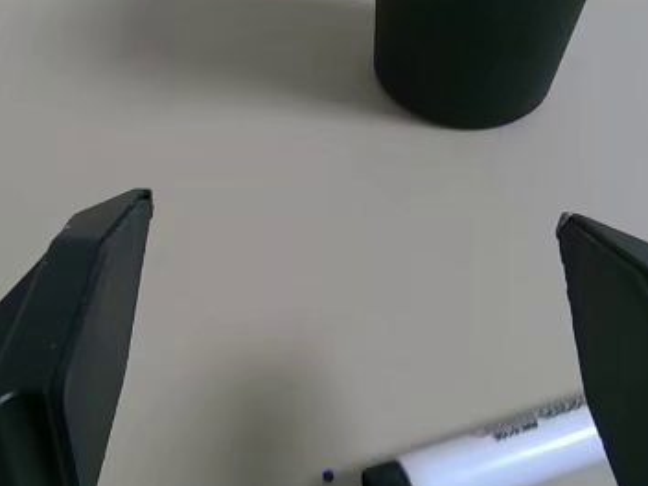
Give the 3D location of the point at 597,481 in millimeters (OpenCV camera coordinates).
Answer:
(62, 54, 170)

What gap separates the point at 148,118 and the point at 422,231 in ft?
0.333

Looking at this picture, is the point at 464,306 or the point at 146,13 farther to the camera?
the point at 146,13

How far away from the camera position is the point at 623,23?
0.281 m

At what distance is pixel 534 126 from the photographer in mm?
244

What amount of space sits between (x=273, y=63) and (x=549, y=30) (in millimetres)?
100

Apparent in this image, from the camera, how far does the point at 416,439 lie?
176 millimetres

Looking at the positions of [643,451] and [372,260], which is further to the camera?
[372,260]

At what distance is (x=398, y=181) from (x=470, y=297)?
0.152ft

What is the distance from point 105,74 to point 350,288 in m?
0.127

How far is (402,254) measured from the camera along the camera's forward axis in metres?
0.210

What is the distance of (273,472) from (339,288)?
5.4cm

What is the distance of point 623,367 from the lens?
105 mm

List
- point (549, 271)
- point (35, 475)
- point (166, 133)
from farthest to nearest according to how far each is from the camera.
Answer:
point (166, 133)
point (549, 271)
point (35, 475)

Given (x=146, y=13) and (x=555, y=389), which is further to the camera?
(x=146, y=13)

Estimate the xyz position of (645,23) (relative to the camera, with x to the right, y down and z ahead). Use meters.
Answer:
(0.125, -0.086, 0.281)

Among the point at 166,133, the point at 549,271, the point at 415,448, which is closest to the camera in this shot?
the point at 415,448

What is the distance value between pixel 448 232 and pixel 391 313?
0.034 metres

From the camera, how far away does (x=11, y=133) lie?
0.238 meters

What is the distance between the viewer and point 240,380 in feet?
0.607

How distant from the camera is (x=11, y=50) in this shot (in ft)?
0.872

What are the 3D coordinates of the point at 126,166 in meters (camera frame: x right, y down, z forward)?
(-0.064, -0.025, 0.230)

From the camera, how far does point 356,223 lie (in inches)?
8.55
